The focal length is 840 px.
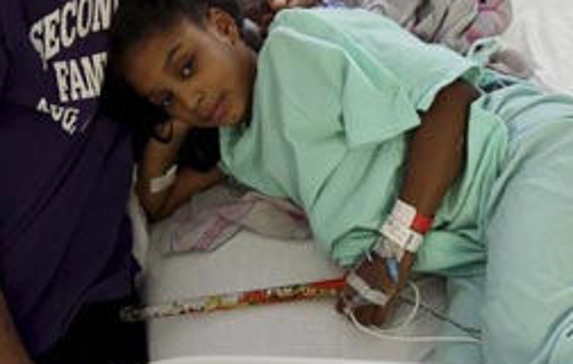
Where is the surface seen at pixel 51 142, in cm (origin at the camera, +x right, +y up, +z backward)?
(-33, 6, -131)

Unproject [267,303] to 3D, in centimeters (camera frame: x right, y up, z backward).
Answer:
(-3, -19, -140)

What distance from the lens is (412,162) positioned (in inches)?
51.3

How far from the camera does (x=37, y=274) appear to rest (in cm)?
134

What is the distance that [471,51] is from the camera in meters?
1.51

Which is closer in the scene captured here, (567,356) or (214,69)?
(567,356)

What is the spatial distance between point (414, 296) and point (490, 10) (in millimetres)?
609

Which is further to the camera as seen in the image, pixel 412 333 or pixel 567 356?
pixel 412 333

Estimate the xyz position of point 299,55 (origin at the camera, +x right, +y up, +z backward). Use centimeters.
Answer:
(2, 20, -136)

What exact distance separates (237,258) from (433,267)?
13.4 inches

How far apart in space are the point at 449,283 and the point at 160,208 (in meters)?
0.54

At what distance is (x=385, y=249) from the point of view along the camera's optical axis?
1.29 meters

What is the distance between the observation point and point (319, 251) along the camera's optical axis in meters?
1.46

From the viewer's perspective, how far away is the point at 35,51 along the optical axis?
4.04 ft

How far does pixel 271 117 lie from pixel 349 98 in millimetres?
160

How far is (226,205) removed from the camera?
156cm

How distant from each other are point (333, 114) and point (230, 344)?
15.3 inches

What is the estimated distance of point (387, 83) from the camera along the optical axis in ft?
4.30

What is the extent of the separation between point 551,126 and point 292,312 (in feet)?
1.66

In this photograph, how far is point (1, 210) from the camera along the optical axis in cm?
131
